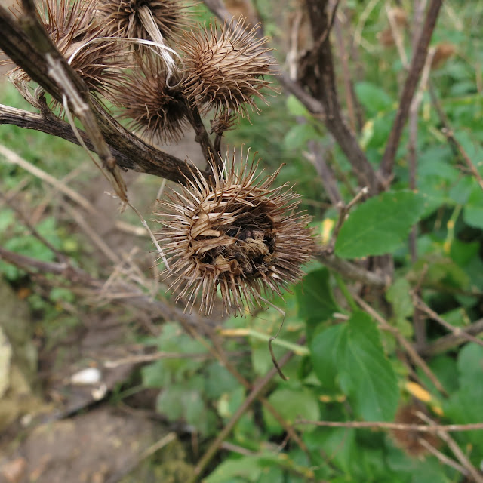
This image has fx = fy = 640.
Between the thin twig at <236, 416> and the dried seed pod at <233, 238>, what's closest to the camera?
The dried seed pod
depth from camera for the surface at <432, 168>
About 30.6 cm
Am I right that the surface at <158, 166> is closer to the camera than the surface at <352, 148>, or not?
Yes
I want to know how far the surface at <386, 407> is from the camera.
About 19.7 cm
How far is it from the dried seed pod at <233, 238> over to the thin twig at <236, 416>?
About 12.5 cm
Taking depth into account, what's the distance between the surface at <432, 168> and the surface at <352, 148>?
About 8.6 cm
